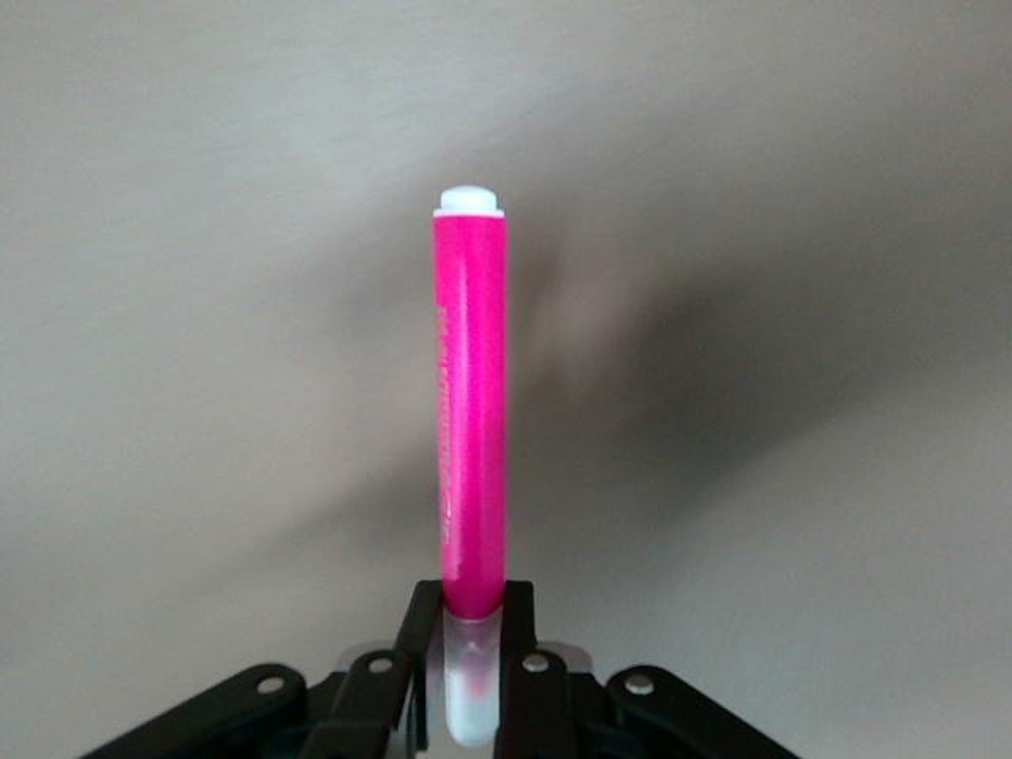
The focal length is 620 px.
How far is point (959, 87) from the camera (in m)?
0.157
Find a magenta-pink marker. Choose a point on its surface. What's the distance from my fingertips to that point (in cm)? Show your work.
Where the fingertips would meet: pixel (472, 618), depth ≈ 16.4 cm
Magenta-pink marker: pixel (468, 222), depth ≈ 12.0 cm
Ahead = object depth - fingertip depth = 12.0 - 16.4 = -4.4 cm
Right of the fingertips ≈ 0.2 cm
Down from the fingertips ≈ -9.4 cm
Total distance = √(ahead² + right² + down²) = √((-4.4)² + 0.2² + (-9.4)²) = 10.4 cm
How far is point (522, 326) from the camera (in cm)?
17.6
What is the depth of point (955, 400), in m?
0.189
